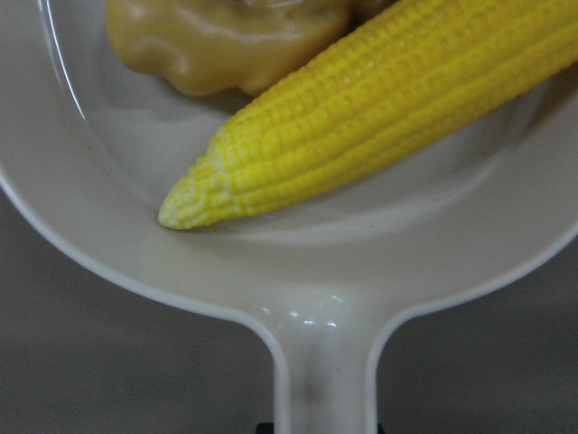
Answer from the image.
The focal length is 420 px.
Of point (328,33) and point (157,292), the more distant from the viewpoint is point (328,33).
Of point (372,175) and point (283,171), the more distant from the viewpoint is point (372,175).
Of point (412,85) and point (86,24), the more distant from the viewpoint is point (86,24).
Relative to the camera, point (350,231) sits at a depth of 7 in.
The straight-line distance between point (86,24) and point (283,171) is 4 in.
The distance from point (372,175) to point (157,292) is 4 in.
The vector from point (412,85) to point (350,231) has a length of 3 in.
